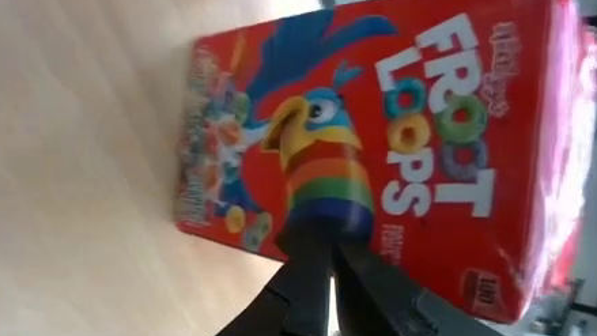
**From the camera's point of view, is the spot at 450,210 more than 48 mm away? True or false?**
True.

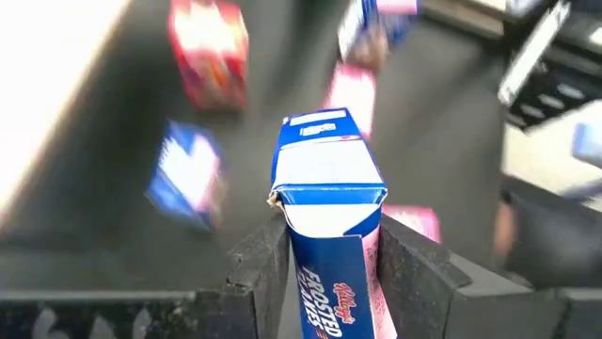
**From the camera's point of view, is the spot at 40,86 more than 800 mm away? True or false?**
False.

